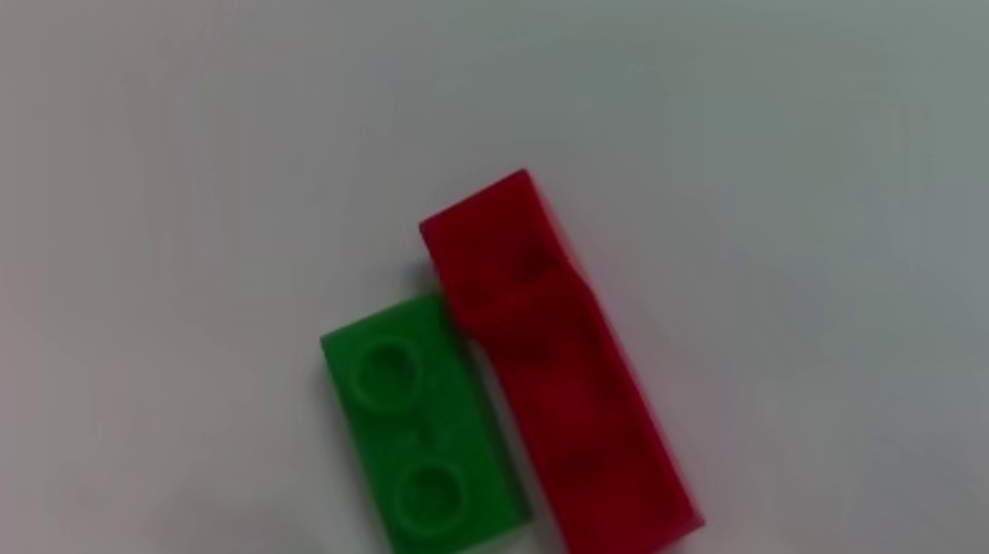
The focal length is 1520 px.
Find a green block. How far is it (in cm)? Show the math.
Pixel: (423, 437)
Edges: (377, 313), (470, 553)
Apparent size = √((470 - 377)² + (553 - 313)²) = 257 px
Physical size ≈ 3.0 cm
Depth = focal length × physical size / apparent size = 1520 × 3.0 / 257 = 17.7 cm
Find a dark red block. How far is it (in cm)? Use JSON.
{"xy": [558, 410], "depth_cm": 18.2}
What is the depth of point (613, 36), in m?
0.198
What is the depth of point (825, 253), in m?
0.192
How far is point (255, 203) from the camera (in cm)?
19.7
